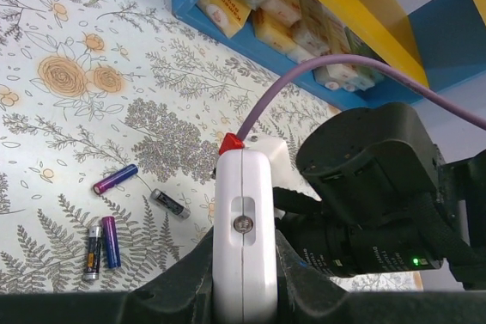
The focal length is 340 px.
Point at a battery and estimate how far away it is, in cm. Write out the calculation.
Location: (91, 272)
Opposite edges: (90, 280), (97, 226)
Span in pixels = √((97 − 90)² + (280 − 226)²) = 54 px
Physical span ≈ 4.2 cm
Depth = focal length × physical span / span in pixels = 340 × 4.2 / 54 = 26.4 cm
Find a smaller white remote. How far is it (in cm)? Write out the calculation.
Location: (244, 238)
Opposite edges: (213, 242), (274, 240)
Span in pixels = √((274 − 213)² + (242 − 240)²) = 61 px
Physical span ≈ 1.7 cm
Depth = focal length × physical span / span in pixels = 340 × 1.7 / 61 = 9.5 cm
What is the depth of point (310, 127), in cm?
57.5
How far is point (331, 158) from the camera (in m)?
0.186
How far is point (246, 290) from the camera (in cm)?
8.9
